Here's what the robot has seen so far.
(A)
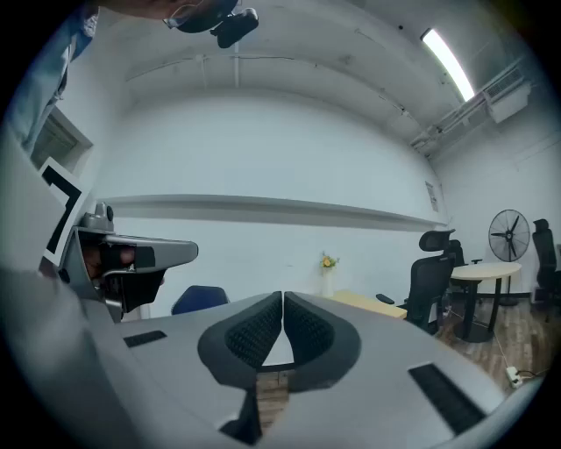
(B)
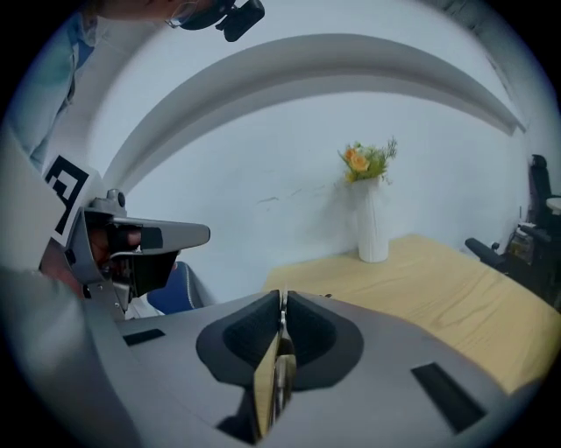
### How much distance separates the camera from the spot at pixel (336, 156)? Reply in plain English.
It's about 0.42 metres away.

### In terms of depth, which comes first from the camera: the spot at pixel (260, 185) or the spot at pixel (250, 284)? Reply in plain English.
The spot at pixel (260, 185), by the look of it.

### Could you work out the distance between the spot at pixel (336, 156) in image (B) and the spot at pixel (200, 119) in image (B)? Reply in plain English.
Somewhere around 0.62 metres.

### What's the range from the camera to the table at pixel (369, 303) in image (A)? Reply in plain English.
Somewhere near 0.74 metres.

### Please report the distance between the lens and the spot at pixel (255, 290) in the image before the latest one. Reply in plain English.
Somewhere near 0.98 metres.

